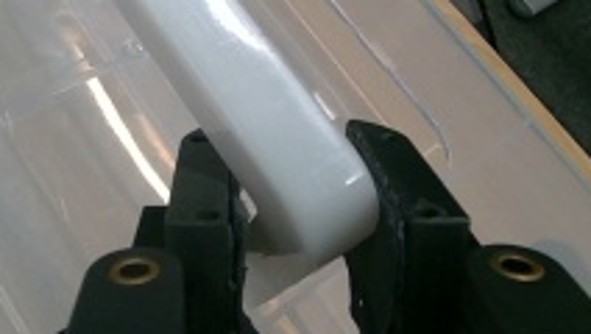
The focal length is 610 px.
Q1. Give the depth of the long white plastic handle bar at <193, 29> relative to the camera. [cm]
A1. About 9 cm.

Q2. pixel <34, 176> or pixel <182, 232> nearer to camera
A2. Pixel <182, 232>.

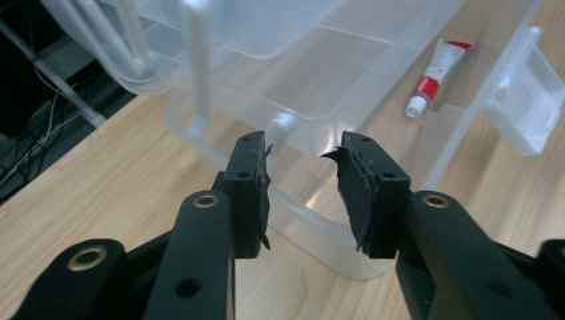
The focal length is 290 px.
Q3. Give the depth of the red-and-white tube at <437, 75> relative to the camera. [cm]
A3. About 29 cm.

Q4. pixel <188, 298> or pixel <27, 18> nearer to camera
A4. Pixel <188, 298>.

